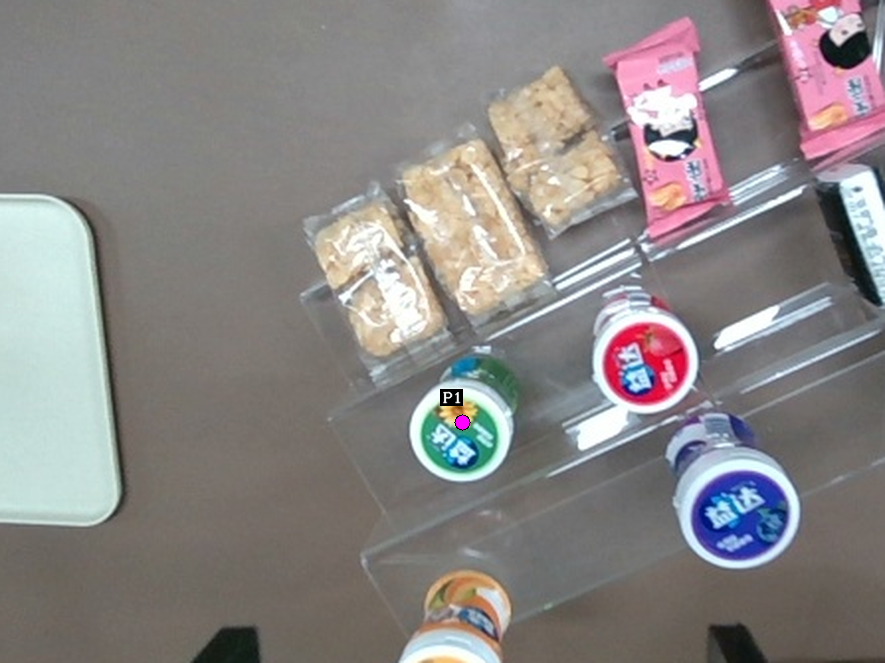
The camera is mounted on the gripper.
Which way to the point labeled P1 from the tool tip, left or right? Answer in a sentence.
I'd say left.
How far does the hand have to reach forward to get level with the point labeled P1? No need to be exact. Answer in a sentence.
It's 10 inches.
